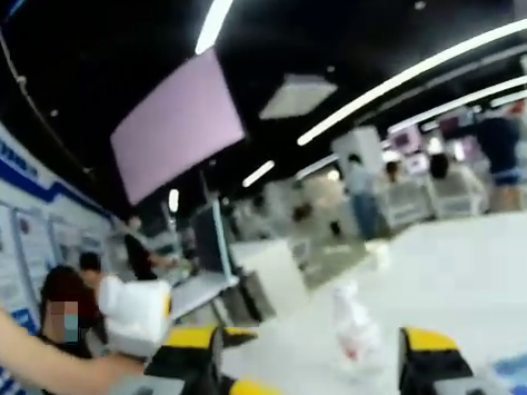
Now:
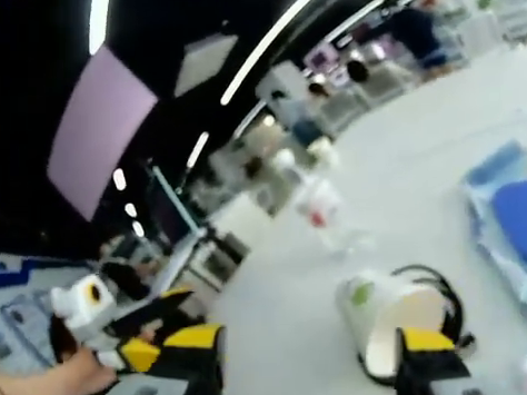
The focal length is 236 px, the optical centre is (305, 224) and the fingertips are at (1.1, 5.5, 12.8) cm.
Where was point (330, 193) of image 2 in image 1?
[374, 336]
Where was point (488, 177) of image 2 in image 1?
[510, 371]
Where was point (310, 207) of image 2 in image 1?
[350, 344]
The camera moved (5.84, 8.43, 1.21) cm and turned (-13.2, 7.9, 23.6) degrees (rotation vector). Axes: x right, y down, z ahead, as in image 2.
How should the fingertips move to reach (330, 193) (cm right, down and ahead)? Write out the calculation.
Match in image 1: (374, 336)
Lens distortion: too large to triangulate
Estimated depth: about 30.9 cm
Right of the camera = (x - centre x) * depth / focal length = (330 - 305) * 30.9 / 236 = 3.3 cm
Down from the camera = (y - centre y) * depth / focal length = (193 - 224) * 30.9 / 236 = -4.1 cm
From the fingertips = (right, down, depth) - fingertips = (3.3, -4.1, 30.9) - (1.1, 5.5, 12.8) = (2.2, -9.6, 18.1) cm
Between the fingers? no
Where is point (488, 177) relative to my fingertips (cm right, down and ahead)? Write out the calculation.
Match in image 1: (510, 371)
Lens distortion: too large to triangulate
Estimated depth: about 22.1 cm
Right of the camera: about 22.3 cm
Down from the camera: about -5.8 cm
From the fingertips = (right, down, depth) - fingertips = (22.3, -5.8, 22.1) - (1.1, 5.5, 12.8) = (21.2, -11.3, 9.3) cm
Between the fingers? no
